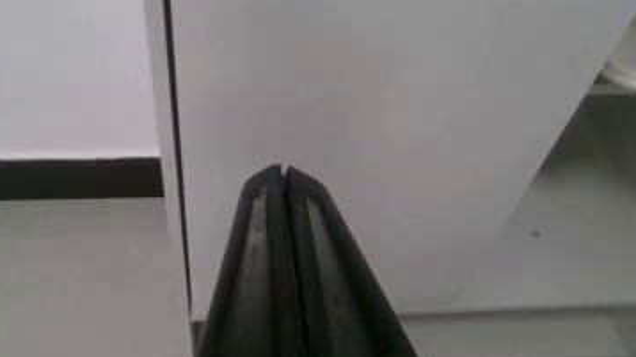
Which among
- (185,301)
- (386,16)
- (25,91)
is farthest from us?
(25,91)

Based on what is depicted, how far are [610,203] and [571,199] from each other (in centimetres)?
3.8

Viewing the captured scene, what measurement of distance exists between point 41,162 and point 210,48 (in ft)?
1.48

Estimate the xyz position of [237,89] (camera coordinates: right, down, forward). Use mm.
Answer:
(-43, -46, 299)

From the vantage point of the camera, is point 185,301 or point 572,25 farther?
point 185,301

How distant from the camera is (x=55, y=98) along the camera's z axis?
0.59 meters

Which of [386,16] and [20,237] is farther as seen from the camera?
[20,237]

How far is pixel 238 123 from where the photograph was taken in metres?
0.32

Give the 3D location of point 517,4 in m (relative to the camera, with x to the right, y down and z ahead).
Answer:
(0.092, -0.081, 0.291)

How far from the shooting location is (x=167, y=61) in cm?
27.7

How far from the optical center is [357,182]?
369mm

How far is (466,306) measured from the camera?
0.52 meters

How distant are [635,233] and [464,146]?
0.33 metres

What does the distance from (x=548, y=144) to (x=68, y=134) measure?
489mm

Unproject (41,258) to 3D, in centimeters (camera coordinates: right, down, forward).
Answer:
(-32.2, 9.2, 63.3)

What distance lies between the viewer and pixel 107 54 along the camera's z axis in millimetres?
560

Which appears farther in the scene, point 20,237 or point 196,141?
point 20,237

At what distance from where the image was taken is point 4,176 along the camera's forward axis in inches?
25.16

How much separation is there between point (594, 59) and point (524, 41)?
0.04 m

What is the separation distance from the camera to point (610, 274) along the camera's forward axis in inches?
22.34

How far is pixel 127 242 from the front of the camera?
66.3cm

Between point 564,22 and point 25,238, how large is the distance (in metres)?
0.59

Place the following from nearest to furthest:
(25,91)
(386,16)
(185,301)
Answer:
(386,16), (185,301), (25,91)
